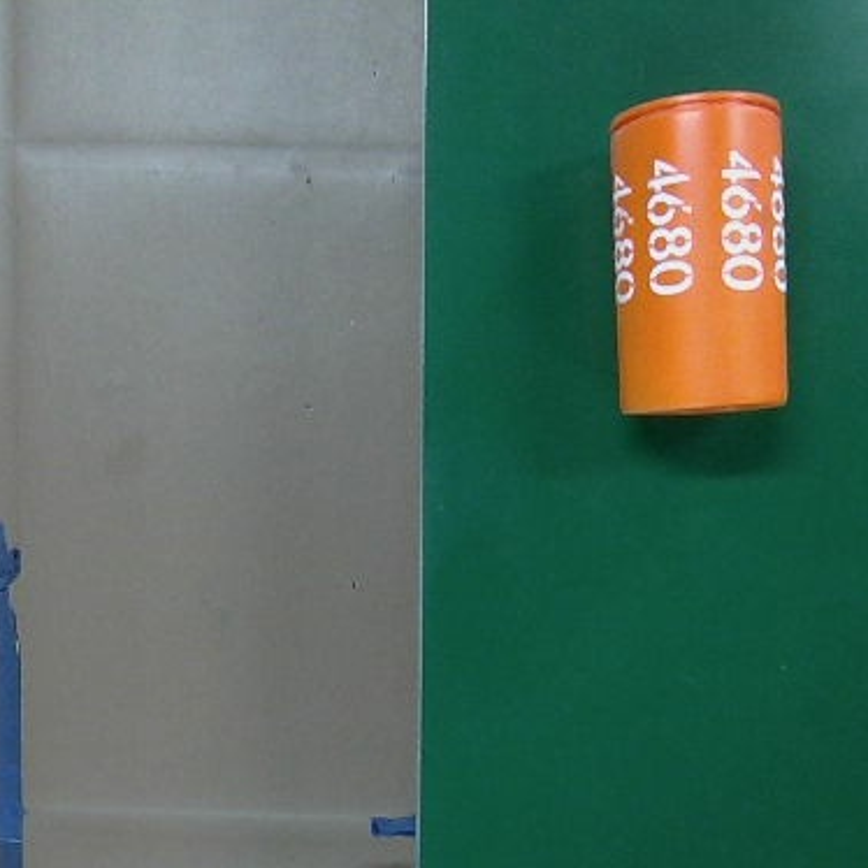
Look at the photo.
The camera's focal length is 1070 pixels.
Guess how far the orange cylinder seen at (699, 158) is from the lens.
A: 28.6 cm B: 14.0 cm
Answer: A
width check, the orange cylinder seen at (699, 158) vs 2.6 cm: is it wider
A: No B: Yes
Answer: B
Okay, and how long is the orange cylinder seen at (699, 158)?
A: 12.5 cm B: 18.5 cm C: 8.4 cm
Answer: C
